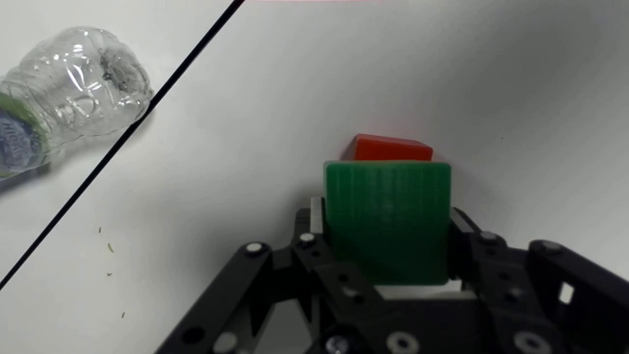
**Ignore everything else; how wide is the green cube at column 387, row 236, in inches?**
2.0

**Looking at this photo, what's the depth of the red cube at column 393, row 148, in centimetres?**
22.2

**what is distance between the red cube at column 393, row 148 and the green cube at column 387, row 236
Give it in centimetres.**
9.6

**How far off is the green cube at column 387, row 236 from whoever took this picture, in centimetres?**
14.0

